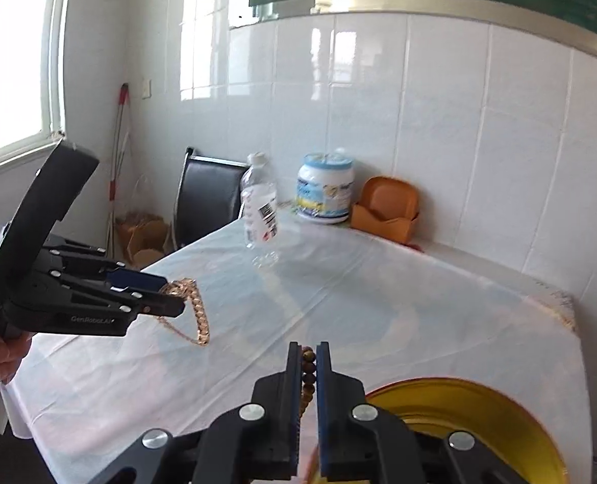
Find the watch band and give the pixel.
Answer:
(199, 317)

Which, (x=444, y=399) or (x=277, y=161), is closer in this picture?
(x=444, y=399)

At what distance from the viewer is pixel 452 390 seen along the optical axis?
0.926ft

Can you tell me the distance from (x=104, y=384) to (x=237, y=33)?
3.359 feet

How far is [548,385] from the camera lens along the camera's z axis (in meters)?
0.335

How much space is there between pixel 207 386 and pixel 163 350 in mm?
100

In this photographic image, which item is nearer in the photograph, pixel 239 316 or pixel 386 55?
pixel 239 316

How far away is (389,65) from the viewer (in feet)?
2.163

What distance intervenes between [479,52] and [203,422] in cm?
85.5

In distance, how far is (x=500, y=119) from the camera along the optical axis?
0.557 m

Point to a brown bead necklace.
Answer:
(307, 368)

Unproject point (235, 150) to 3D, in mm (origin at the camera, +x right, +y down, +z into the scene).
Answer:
(-216, -319, 1038)

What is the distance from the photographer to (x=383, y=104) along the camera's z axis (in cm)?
70.8

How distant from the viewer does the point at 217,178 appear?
1060mm

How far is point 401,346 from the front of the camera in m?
0.436

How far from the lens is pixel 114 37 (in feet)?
3.716

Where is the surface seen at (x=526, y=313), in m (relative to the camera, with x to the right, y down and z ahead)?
(0.458, 0.132, 0.493)

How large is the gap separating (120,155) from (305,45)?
114.5 centimetres

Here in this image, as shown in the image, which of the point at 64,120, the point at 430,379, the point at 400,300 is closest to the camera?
the point at 430,379

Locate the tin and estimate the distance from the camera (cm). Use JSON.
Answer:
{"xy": [514, 435], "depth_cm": 23.8}
